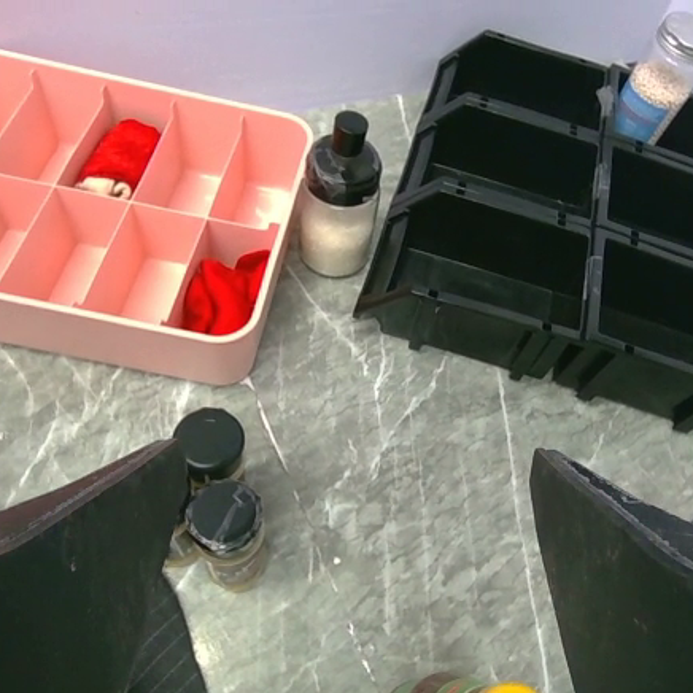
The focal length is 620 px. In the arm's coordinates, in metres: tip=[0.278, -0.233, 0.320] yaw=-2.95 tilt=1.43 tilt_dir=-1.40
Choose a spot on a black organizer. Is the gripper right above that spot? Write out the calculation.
Black organizer: pixel (571, 253)
Going straight down, the gripper lands at: (291, 651)
Offset right in the image ≈ 0.209 m
Offset up in the image ≈ 0.319 m
Image right, in the arm's axes = (cos(yaw), sin(yaw)) = (cos(-2.95), sin(-2.95)) = (-0.982, -0.190)
Image up, in the arm's axes = (-sin(yaw), cos(yaw)) = (0.190, -0.982)
Move = offset right × image right + offset up × image up = 0.209 × (-0.982, -0.190) + 0.319 × (0.190, -0.982) = (-0.145, -0.353) m
New position = tip + move = (0.278, -0.233) + (-0.145, -0.353) = (0.133, -0.586) m
Distance to move = √((-0.145)² + (-0.353)²) = 0.382 m
Lined up (within 0.02 m)? 0.382 ≥ 0.02, so no
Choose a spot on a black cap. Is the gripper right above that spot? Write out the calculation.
Black cap: pixel (212, 436)
Going straight down, the gripper lands at: (291, 651)
Offset right in the image ≈ -0.060 m
Offset up in the image ≈ 0.097 m
Image right, in the arm's axes = (cos(yaw), sin(yaw)) = (cos(-2.95), sin(-2.95)) = (-0.982, -0.190)
Image up, in the arm's axes = (-sin(yaw), cos(yaw)) = (0.190, -0.982)
Move = offset right × image right + offset up × image up = -0.060 × (-0.982, -0.190) + 0.097 × (0.190, -0.982) = (0.077, -0.084) m
New position = tip + move = (0.278, -0.233) + (0.077, -0.084) = (0.355, -0.317) m
Distance to move = √(0.077² + (-0.084)²) = 0.114 m
Lined up (within 0.02 m)? 0.114 ≥ 0.02, so no
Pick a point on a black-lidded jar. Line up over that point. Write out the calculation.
Black-lidded jar: pixel (226, 509)
Going straight down, the gripper lands at: (291, 651)
Offset right in the image ≈ -0.045 m
Offset up in the image ≈ 0.055 m
Image right, in the arm's axes = (cos(yaw), sin(yaw)) = (cos(-2.95), sin(-2.95)) = (-0.982, -0.190)
Image up, in the arm's axes = (-sin(yaw), cos(yaw)) = (0.190, -0.982)
Move = offset right × image right + offset up × image up = -0.045 × (-0.982, -0.190) + 0.055 × (0.190, -0.982) = (0.055, -0.045) m
New position = tip + move = (0.278, -0.233) + (0.055, -0.045) = (0.333, -0.278) m
Distance to move = √(0.055² + (-0.045)²) = 0.071 m
Lined up before the move (within 0.02 m)? 0.071 ≥ 0.02, so no
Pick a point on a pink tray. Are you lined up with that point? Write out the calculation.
Pink tray: pixel (38, 263)
Going straight down, the gripper lands at: (291, 651)
Offset right in the image ≈ -0.218 m
Offset up in the image ≈ 0.258 m
Image right, in the arm's axes = (cos(yaw), sin(yaw)) = (cos(-2.95), sin(-2.95)) = (-0.982, -0.190)
Image up, in the arm's axes = (-sin(yaw), cos(yaw)) = (0.190, -0.982)
Move = offset right × image right + offset up × image up = -0.218 × (-0.982, -0.190) + 0.258 × (0.190, -0.982) = (0.263, -0.212) m
New position = tip + move = (0.278, -0.233) + (0.263, -0.212) = (0.541, -0.445) m
Distance to move = √(0.263² + (-0.212)²) = 0.338 m
Lined up (within 0.02 m)? 0.338 ≥ 0.02, so no
